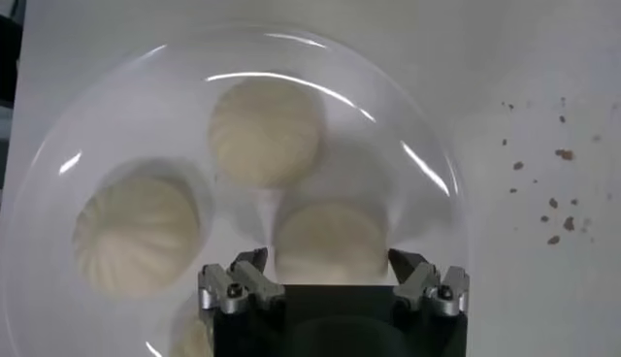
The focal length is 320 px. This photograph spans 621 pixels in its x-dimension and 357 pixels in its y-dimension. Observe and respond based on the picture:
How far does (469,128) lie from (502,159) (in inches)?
1.44

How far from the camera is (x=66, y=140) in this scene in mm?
224

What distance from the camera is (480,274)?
0.25 metres

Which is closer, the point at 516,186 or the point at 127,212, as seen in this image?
the point at 127,212

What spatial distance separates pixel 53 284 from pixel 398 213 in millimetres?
251

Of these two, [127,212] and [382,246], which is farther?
[382,246]

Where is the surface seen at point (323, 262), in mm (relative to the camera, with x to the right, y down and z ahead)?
(7, 64, 246)

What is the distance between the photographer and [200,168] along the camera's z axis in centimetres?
24.3

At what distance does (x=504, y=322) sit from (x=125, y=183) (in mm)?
300

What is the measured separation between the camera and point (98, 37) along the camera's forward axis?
10.21 inches

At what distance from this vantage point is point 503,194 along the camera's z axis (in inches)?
10.03

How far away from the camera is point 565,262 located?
251mm

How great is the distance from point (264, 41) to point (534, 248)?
0.873 ft

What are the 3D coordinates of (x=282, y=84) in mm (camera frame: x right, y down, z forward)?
(-24, -73, 244)

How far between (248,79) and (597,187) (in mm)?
295

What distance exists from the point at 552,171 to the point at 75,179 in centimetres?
37.0

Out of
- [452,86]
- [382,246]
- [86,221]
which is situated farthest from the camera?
[452,86]

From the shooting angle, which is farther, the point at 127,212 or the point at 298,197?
the point at 298,197

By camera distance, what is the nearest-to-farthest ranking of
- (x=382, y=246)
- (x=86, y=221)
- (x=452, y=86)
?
1. (x=86, y=221)
2. (x=382, y=246)
3. (x=452, y=86)

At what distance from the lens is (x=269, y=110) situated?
23.5 centimetres

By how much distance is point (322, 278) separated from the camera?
24.4 centimetres

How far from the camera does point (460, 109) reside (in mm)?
262

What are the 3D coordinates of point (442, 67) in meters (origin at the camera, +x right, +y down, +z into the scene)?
(0.108, -0.094, 0.265)
